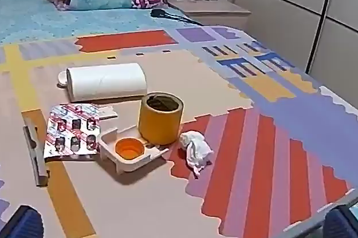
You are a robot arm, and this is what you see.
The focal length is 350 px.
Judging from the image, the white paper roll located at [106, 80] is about 10.6 centimetres long.
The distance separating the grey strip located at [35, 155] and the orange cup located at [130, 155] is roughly 10.0 centimetres.
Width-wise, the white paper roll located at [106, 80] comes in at 5.0 centimetres.
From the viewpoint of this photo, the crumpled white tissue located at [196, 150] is 36.8 centimetres away.
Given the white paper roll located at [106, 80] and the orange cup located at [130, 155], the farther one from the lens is the white paper roll.
